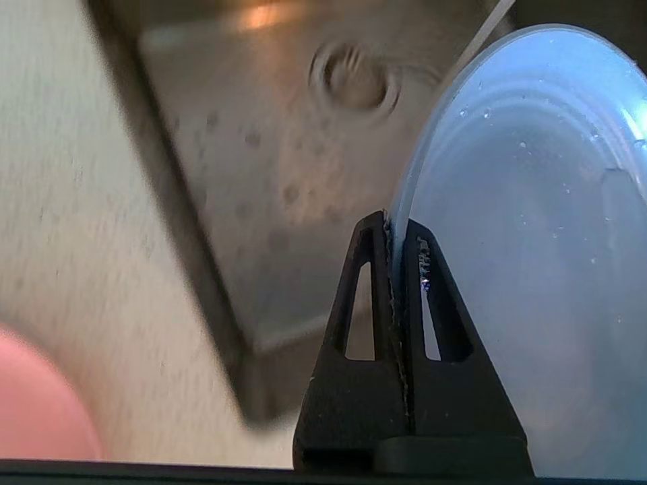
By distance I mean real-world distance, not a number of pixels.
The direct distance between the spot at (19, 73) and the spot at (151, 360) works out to 199mm.
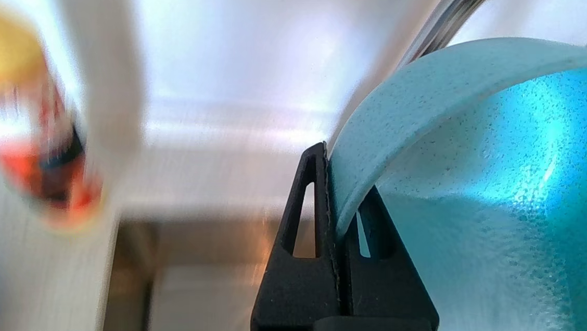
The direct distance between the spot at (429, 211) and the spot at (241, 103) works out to 294mm.
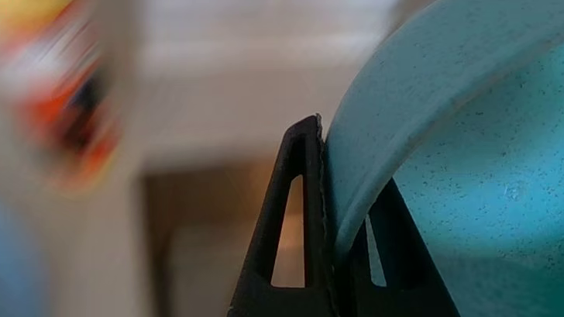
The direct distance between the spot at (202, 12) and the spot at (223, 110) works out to 92mm.
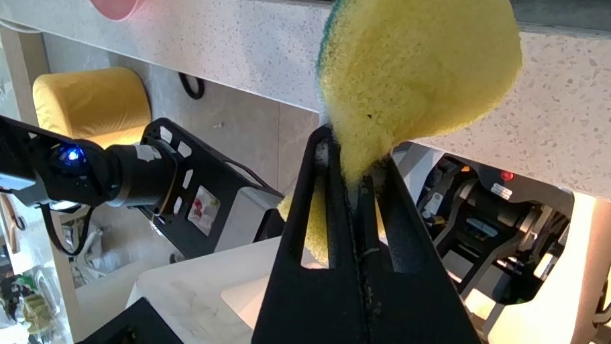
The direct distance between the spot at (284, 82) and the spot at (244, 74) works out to 60mm.
